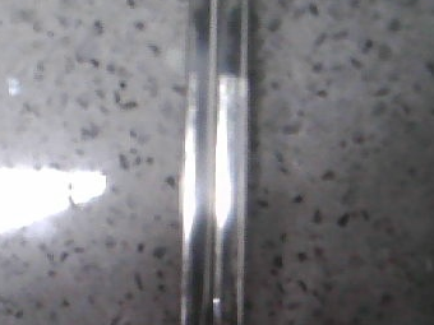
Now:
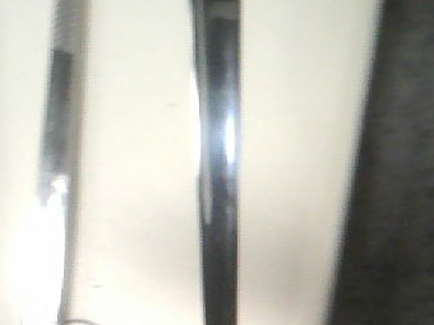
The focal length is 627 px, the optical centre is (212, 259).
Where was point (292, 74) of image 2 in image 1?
out of view
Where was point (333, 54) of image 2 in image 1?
out of view
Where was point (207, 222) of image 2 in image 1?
moved
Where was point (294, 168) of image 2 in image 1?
out of view
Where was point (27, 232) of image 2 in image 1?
out of view
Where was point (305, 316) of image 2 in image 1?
out of view
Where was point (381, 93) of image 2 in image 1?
out of view
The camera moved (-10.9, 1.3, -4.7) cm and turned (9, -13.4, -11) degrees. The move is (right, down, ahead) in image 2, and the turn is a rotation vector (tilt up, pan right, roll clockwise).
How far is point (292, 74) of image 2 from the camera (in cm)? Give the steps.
Same point in image 1: out of view, so can't triangulate
Depth by eye ≈ 17.3 cm
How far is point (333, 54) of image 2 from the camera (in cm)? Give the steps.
Same point in image 1: out of view, so can't triangulate
Depth by eye ≈ 16.9 cm
